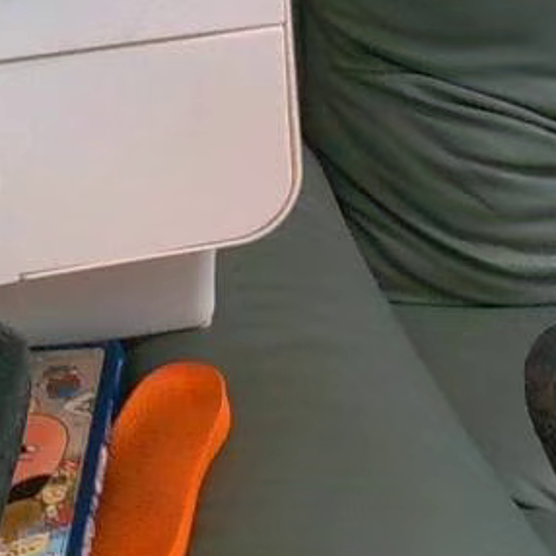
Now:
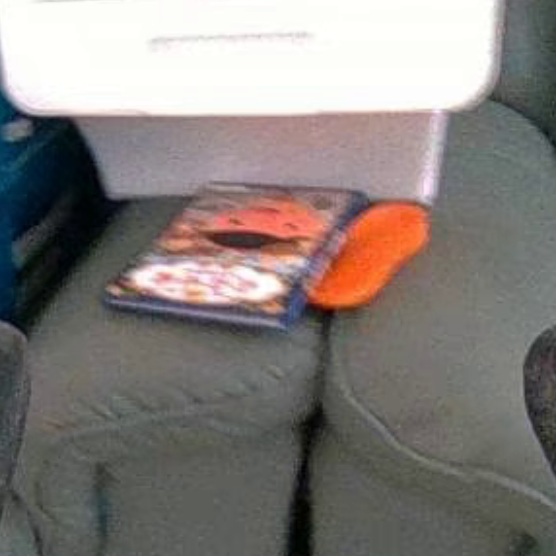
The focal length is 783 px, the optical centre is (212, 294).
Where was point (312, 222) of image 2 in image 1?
[53, 436]
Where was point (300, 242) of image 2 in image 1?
[43, 492]
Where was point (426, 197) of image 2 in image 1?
[206, 316]
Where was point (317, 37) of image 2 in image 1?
out of view
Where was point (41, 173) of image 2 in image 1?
out of view
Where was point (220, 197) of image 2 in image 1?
out of view
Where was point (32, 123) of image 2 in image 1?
out of view
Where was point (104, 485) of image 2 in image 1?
out of view
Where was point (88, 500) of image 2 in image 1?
out of view
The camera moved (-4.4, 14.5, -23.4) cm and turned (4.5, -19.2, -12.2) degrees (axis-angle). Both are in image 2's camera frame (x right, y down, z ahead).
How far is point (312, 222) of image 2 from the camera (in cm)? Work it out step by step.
Match in image 1: (53, 436)
Lens distortion: small
Without the rotation = (53, 436) rotated by (-4.5, 19.2, 12.2) degrees = (283, 489)
Disparity in y = 489 - 222 = 267 px
Pixels from centre = 489 - 294 = 195 px
Depth = (focal length * move down - pixels from centre * move ahead) / disparity = (783 * 14.5 - 195 * (-23.4)) / 267 = (11353.5 - (-4563)) / 267 = 15916.5 / 267 = 59.6 cm
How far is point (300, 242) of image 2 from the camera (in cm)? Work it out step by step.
Match in image 1: (43, 492)
Lens distortion: small
Without the rotation = (43, 492) rotated by (-4.5, 19.2, 12.2) degrees = (261, 541)
Disparity in y = 541 - 242 = 299 px
Pixels from centre = 541 - 294 = 247 px
Depth = (focal length * move down - pixels from centre * move ahead) / disparity = (783 * 14.5 - 247 * (-23.4)) / 299 = (11353.5 - (-5779.8)) / 299 = 17133.3 / 299 = 57.3 cm
